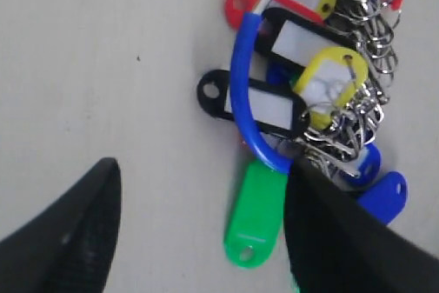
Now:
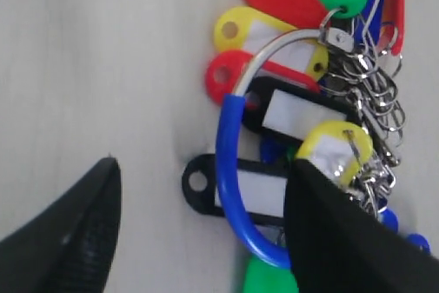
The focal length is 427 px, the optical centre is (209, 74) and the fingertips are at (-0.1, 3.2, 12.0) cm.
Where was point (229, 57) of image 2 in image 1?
out of view
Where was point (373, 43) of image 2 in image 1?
out of view
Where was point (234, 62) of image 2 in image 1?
out of view
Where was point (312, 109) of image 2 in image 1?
[317, 41]
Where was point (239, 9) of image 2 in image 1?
out of view
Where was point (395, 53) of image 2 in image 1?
[394, 8]
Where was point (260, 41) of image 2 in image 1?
out of view
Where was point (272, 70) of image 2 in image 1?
[285, 4]
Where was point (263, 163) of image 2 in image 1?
[270, 84]
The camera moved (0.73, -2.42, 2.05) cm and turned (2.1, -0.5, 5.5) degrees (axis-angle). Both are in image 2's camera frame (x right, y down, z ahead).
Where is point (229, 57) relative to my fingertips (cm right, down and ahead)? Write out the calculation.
Match in image 1: out of view, so can't triangulate
Depth: about 15.5 cm
Right of the camera = (x - centre x) * depth / focal length = (229 - 209) * 15.5 / 427 = 0.7 cm
Down from the camera = (y - centre y) * depth / focal length = (57 - 74) * 15.5 / 427 = -0.6 cm
From the fingertips = (right, down, depth) - fingertips = (0.7, -0.6, 15.5) - (-0.1, 3.2, 12.0) = (0.8, -3.8, 3.5) cm
Between the fingers? no
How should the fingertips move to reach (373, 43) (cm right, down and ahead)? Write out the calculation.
Match in image 1: out of view, so can't triangulate
Depth: about 16.8 cm
Right of the camera = (x - centre x) * depth / focal length = (373 - 209) * 16.8 / 427 = 6.5 cm
Down from the camera = (y - centre y) * depth / focal length = (43 - 74) * 16.8 / 427 = -1.2 cm
From the fingertips = (right, down, depth) - fingertips = (6.5, -1.2, 16.8) - (-0.1, 3.2, 12.0) = (6.6, -4.4, 4.8) cm
Between the fingers? no
